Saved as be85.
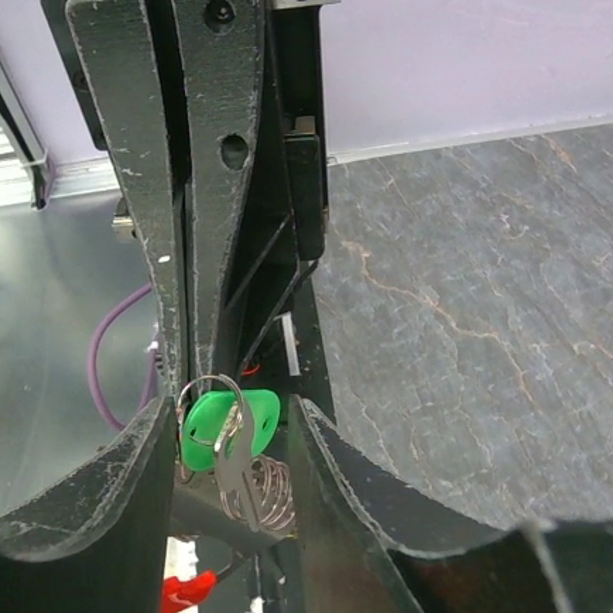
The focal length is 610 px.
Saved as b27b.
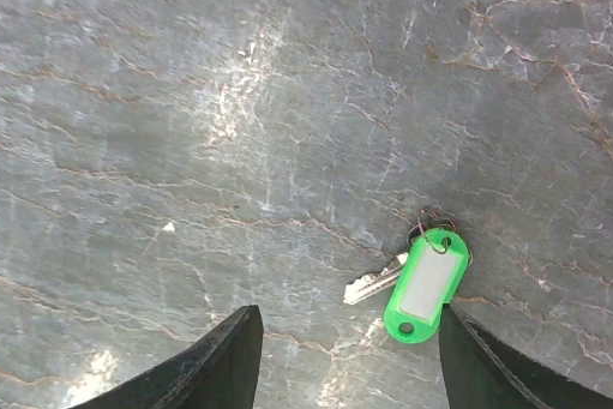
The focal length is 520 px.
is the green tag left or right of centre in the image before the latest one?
left
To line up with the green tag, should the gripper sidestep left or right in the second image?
right
